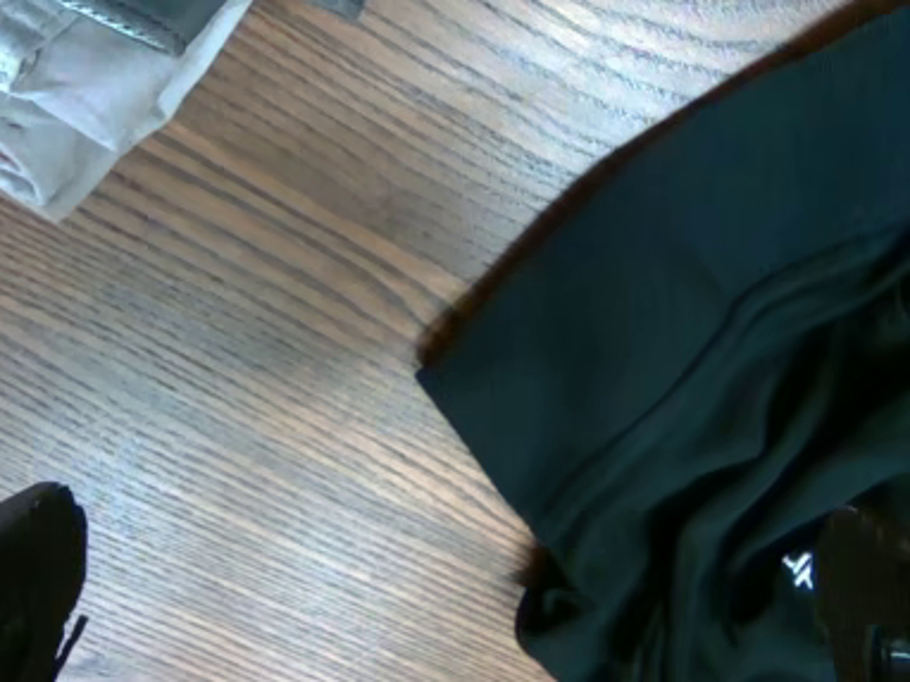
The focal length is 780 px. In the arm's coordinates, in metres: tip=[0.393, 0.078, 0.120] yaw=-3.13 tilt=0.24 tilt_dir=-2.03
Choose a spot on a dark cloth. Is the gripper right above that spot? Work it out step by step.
Dark cloth: pixel (846, 311)
Going straight down, the gripper lands at: (403, 267)
Offset right in the picture ~ 0.121 m
Offset up in the picture ~ -0.009 m
Picture right, in the arm's axes = (cos(yaw), sin(yaw)) = (cos(-3.13), sin(-3.13)) = (-1.000, -0.012)
Picture up, in the arm's axes = (-sin(yaw), cos(yaw)) = (0.012, -1.000)
Move = offset right * picture right + offset up * picture up = 0.121 * (-1.000, -0.012) + (-0.009) * (0.012, -1.000) = (-0.121, 0.008) m
Goal = tip + move = (0.393, 0.078) + (-0.121, 0.008) = (0.272, 0.086) m
Distance to move = sqrt((-0.121)**2 + 0.008**2) = 0.121 m
Lined up (within 0.02 m)? 0.121 >= 0.02, so no
